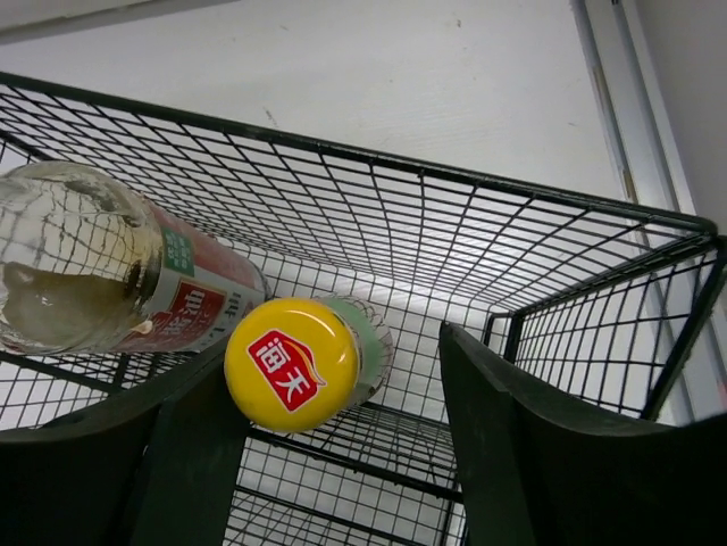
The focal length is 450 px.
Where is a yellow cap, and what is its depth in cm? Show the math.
Location: (291, 357)
Endpoints: (225, 365), (358, 365)
Span in pixels = 358 - 225 = 133 px
Real span: about 3.2 cm
Depth = focal length * real span / span in pixels = 450 * 3.2 / 133 = 10.8 cm
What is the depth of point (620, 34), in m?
0.369
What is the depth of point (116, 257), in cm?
13.8
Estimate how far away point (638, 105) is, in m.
0.357
